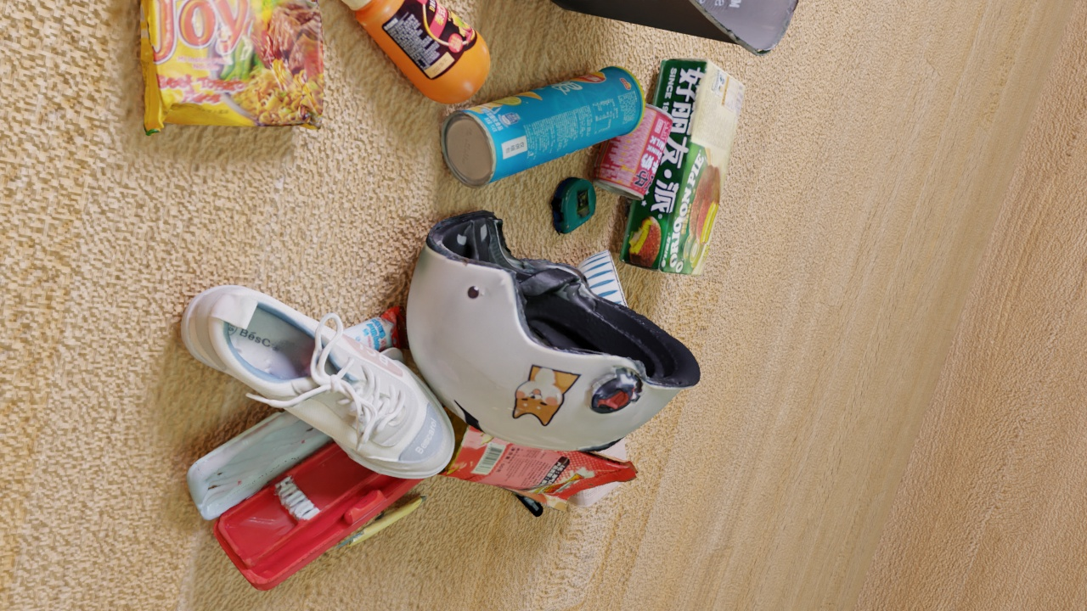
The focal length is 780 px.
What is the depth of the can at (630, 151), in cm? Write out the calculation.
Edge pixels: (653, 105), (613, 192)
Actual size across the view ≈ 10.4 cm
Size in pixels = √((653 - 613)² + (192 - 105)²) = 96 px
Distance = focal length × actual size / size in pixels = 780 × 10.4 / 96 = 84.5 cm
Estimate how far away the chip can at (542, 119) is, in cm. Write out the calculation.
Edge pixels: (443, 156), (644, 97)
Actual size across the view ≈ 19.9 cm
Size in pixels = √((644 - 443)² + (156 - 97)²) = 209 px
Distance = focal length × actual size / size in pixels = 780 × 19.9 / 209 = 74.3 cm
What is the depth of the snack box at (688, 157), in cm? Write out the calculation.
Edge pixels: (706, 60), (661, 270)
Actual size across the view ≈ 25.3 cm
Size in pixels = √((706 - 661)² + (270 - 60)²) = 215 px
Distance = focal length × actual size / size in pixels = 780 × 25.3 / 215 = 91.8 cm
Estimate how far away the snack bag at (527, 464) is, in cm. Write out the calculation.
Edge pixels: (450, 461), (635, 477)
Actual size across the view ≈ 19.3 cm
Size in pixels = √((635 - 450)² + (477 - 461)²) = 186 px
Distance = focal length × actual size / size in pixels = 780 × 19.3 / 186 = 80.9 cm
